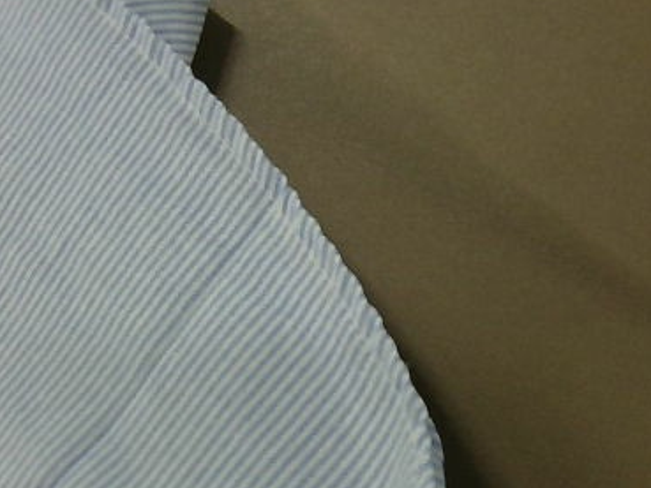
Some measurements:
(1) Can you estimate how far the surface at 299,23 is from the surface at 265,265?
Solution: 0.066 m.
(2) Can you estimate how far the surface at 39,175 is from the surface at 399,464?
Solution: 0.115 m.
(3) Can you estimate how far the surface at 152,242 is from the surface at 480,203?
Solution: 0.078 m.
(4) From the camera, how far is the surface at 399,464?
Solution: 0.166 m.
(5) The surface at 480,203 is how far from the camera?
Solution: 0.195 m.
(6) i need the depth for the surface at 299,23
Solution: 0.213 m.
